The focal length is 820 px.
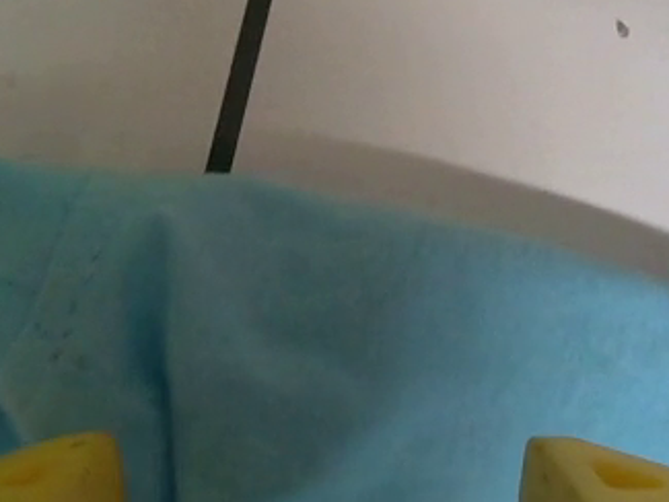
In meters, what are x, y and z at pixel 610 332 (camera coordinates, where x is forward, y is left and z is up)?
(0.132, -0.044, -0.013)

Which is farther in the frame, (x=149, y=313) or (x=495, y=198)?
(x=495, y=198)

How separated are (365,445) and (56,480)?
53 mm

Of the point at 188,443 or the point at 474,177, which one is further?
the point at 474,177

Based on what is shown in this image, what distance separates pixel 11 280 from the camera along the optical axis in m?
0.113

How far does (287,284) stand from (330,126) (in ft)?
0.093

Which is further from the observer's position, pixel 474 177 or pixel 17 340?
pixel 474 177

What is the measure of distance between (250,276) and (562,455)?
0.051 m

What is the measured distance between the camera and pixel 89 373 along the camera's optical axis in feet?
0.372

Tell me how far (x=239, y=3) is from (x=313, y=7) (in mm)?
12

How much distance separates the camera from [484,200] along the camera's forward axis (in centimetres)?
14.0

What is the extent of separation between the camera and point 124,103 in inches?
4.79

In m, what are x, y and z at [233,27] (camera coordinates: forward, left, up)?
(0.127, 0.016, 0.036)

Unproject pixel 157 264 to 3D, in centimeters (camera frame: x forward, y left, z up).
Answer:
(11.4, 2.5, -0.2)

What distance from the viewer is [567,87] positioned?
5.75 inches

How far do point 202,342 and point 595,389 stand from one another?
0.063 meters

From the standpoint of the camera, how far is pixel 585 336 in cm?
13.1

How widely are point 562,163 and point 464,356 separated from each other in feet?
0.139

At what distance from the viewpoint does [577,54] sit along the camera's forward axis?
0.147m

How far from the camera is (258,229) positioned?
11.9 centimetres

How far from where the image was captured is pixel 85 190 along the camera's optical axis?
11.5 cm
